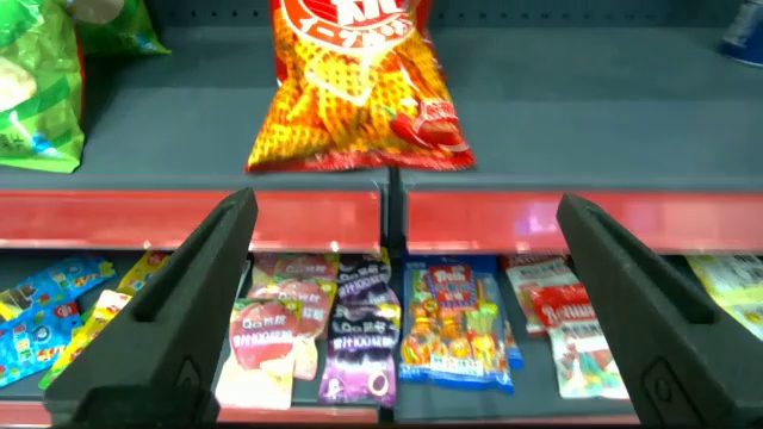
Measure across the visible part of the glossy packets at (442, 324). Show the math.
Real size ≈ 13.6 cm
Edges: (404, 324), (506, 324)
Apparent size = 506 - 404 = 102 px
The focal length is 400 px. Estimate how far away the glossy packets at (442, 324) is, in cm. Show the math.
Distance from the camera = focal length × real size / apparent size = 400 × 13.6 / 102 = 53.3 cm
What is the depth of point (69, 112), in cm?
25.2
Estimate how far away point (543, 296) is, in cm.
55.2
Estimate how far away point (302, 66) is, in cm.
20.7
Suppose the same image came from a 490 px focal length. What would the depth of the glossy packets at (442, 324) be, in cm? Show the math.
Distance from the camera = focal length × real size / apparent size = 490 × 13.6 / 102 = 65.3 cm
